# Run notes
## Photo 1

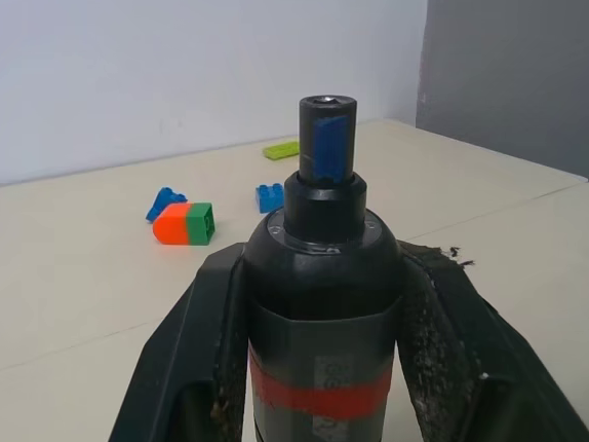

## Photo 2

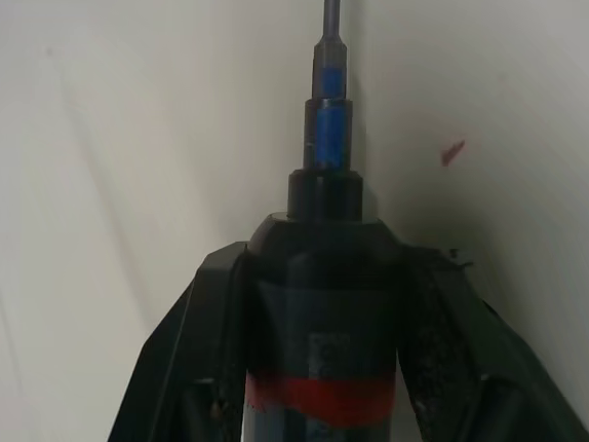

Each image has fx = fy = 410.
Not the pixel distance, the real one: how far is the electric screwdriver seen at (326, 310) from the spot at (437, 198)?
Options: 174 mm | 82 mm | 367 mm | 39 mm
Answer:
39 mm
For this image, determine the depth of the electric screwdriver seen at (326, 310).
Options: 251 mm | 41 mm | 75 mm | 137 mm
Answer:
75 mm
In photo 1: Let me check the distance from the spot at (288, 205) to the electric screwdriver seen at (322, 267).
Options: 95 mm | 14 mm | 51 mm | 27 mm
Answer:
14 mm
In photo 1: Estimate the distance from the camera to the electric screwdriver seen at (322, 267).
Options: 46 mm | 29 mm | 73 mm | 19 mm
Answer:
73 mm
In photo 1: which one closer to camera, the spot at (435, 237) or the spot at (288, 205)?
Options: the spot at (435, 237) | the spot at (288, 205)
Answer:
the spot at (288, 205)
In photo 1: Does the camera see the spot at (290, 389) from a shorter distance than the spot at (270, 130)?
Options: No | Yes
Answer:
Yes
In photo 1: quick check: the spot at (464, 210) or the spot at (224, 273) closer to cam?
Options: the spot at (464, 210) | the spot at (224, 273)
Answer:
the spot at (224, 273)
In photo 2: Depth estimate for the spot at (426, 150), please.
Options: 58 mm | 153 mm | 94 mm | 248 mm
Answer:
94 mm
